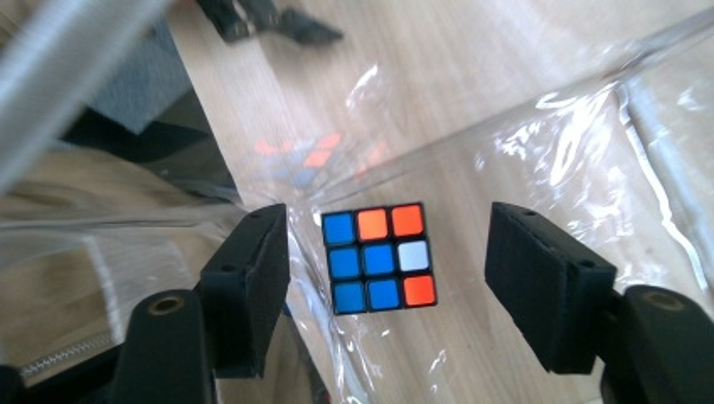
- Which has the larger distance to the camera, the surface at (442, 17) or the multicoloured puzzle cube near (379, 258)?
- The surface at (442, 17).
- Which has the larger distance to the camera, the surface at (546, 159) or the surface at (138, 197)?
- The surface at (138, 197).
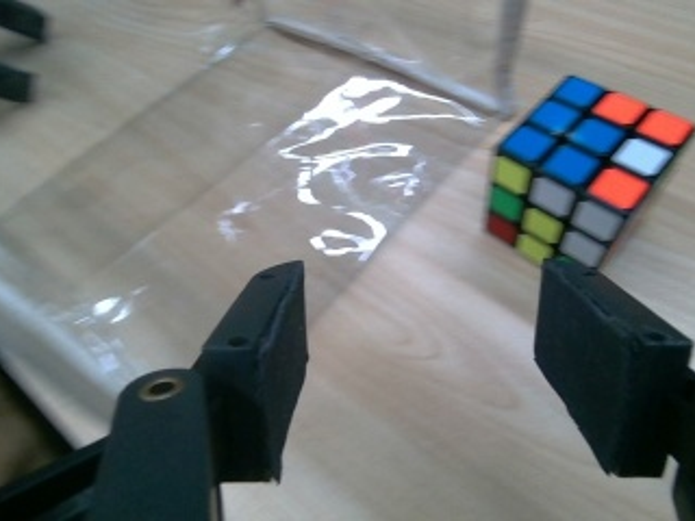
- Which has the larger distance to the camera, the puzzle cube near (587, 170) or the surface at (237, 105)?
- The surface at (237, 105).
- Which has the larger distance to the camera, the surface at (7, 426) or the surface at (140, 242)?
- The surface at (140, 242).
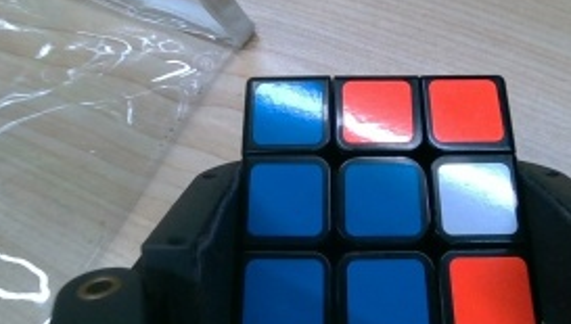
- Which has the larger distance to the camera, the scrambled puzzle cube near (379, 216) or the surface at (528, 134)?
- The surface at (528, 134).
